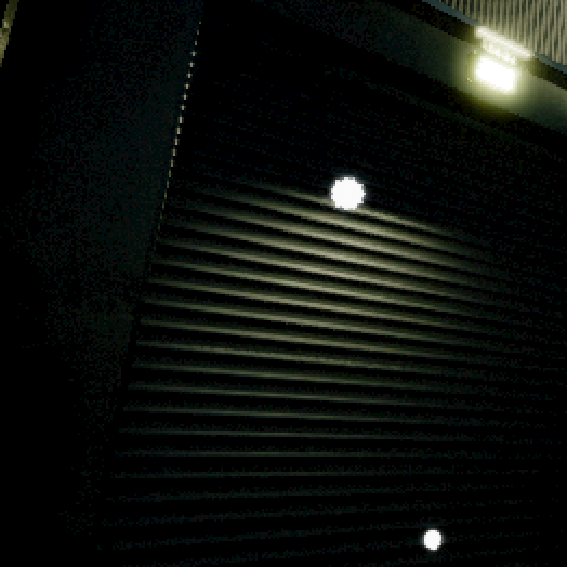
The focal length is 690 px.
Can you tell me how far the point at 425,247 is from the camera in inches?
237

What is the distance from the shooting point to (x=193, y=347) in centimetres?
508

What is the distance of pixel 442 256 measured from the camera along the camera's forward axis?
610 cm

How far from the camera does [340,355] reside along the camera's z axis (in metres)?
5.61

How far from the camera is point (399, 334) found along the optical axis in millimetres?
5863

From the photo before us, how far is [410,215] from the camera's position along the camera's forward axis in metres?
5.94

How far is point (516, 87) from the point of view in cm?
613

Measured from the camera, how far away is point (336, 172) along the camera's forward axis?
5613 millimetres

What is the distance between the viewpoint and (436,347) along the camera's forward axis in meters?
6.04
